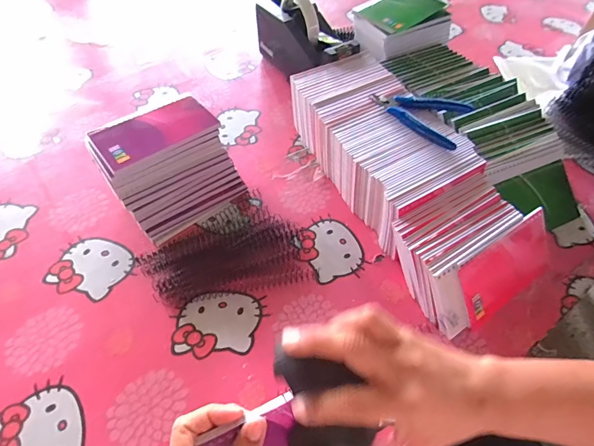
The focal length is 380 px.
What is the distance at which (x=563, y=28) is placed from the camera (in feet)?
2.462

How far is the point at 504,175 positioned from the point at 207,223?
37.0cm

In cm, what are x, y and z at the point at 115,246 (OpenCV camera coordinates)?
(-20.8, 2.8, 45.0)

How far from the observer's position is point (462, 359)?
27.6cm

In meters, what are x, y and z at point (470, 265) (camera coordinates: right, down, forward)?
(0.172, 0.042, 0.362)

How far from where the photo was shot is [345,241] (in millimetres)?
450

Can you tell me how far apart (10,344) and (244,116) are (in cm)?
39.7

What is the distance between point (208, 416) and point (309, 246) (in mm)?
223

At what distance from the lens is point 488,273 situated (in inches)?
14.81

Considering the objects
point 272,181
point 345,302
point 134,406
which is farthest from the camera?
point 272,181

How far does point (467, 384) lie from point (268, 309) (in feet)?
0.689

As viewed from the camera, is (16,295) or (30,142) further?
(30,142)

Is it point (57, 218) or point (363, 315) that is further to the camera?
point (57, 218)

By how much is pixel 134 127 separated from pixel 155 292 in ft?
0.638

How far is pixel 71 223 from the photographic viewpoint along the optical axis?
18.49 inches

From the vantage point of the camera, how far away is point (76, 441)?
1.104ft

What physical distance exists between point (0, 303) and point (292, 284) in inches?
11.77

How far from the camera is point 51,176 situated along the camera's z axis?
0.513 metres

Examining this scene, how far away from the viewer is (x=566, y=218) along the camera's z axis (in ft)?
1.501

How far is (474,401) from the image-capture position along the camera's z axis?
249mm

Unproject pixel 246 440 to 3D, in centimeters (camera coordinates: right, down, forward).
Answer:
(-3.4, 14.8, 26.1)

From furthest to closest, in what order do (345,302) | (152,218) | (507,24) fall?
(507,24)
(152,218)
(345,302)

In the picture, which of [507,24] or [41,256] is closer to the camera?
[41,256]
